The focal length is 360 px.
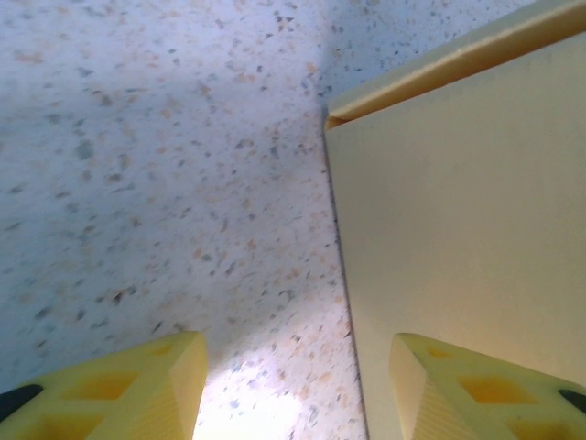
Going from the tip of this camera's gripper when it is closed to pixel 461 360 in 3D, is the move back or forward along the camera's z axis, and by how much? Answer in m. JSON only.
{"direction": "back", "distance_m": 0.020}

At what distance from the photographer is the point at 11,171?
0.084m

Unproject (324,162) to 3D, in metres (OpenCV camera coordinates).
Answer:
(0.011, -0.020, 0.127)

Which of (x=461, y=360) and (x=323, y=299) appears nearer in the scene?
(x=461, y=360)

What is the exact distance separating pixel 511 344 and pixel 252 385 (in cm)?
7.4

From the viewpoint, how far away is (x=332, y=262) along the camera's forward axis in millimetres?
128

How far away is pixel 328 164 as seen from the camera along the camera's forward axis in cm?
12.8

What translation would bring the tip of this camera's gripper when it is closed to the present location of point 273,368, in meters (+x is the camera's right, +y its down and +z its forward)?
(-0.008, 0.014, 0.023)

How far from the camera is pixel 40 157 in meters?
0.087

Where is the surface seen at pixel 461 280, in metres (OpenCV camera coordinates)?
(0.043, 0.016, 0.090)

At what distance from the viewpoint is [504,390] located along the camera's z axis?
68mm

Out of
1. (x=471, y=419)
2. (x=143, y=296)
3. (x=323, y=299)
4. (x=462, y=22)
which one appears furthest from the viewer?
(x=462, y=22)

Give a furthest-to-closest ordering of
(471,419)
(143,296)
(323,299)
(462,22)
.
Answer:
(462,22) → (323,299) → (143,296) → (471,419)

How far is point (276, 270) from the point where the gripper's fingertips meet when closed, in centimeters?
3.1

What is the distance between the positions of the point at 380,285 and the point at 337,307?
0.069ft

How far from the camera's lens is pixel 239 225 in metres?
0.111

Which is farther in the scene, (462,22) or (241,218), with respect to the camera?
(462,22)

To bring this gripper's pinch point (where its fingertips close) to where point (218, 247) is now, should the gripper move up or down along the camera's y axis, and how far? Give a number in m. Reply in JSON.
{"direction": "up", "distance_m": 0.026}

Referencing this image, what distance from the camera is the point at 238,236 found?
0.111 m

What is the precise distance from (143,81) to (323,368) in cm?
10.8

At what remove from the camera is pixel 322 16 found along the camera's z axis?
0.420 ft

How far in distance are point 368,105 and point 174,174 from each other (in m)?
0.064

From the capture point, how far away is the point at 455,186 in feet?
0.286

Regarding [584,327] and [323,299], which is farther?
[323,299]

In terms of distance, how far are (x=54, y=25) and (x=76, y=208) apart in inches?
1.82

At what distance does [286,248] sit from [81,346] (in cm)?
6.4

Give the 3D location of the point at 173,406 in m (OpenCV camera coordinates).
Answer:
(-0.024, 0.038, 0.072)
